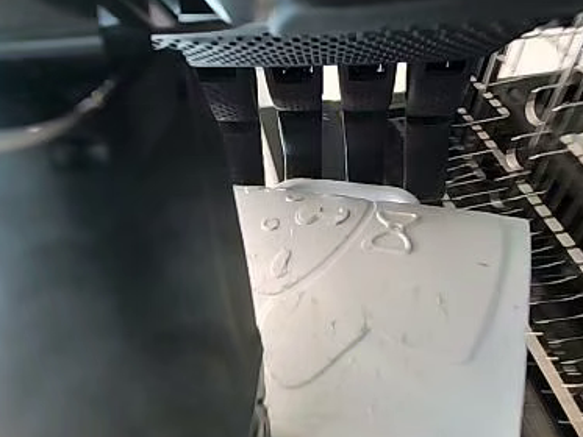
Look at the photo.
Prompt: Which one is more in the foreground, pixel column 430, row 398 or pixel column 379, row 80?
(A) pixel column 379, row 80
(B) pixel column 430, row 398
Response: (B) pixel column 430, row 398

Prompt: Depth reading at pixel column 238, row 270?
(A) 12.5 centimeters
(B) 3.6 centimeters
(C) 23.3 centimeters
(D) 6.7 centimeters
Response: (D) 6.7 centimeters

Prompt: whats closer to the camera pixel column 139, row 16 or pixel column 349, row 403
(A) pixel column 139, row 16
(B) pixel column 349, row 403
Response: (A) pixel column 139, row 16

